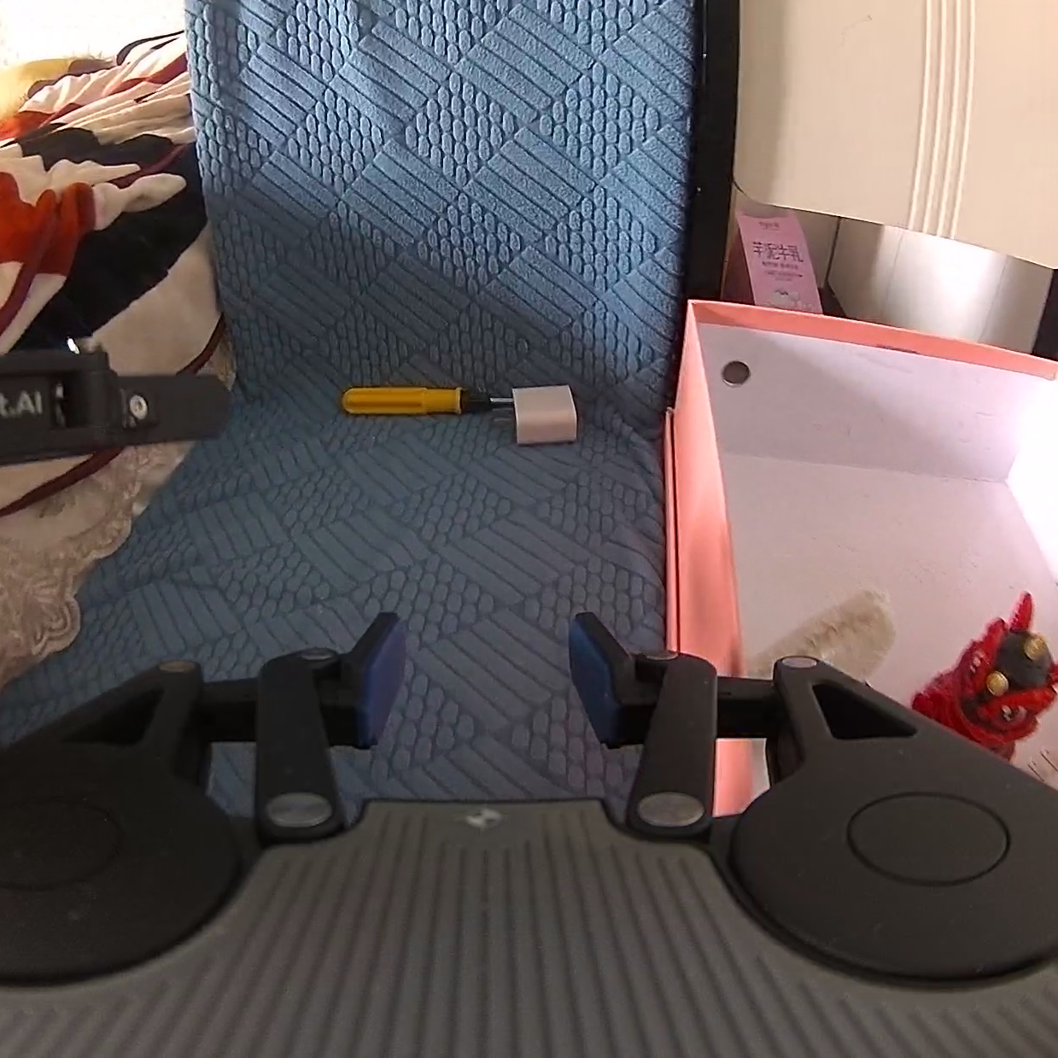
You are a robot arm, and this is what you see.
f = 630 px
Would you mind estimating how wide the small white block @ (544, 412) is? Looks like 4.3 centimeters.
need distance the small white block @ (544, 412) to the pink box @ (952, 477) They're about 33.9 centimeters apart.
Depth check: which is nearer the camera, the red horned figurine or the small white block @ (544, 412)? Looks like the red horned figurine.
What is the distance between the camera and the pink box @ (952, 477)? The camera is 40.8 centimeters from the pink box @ (952, 477).
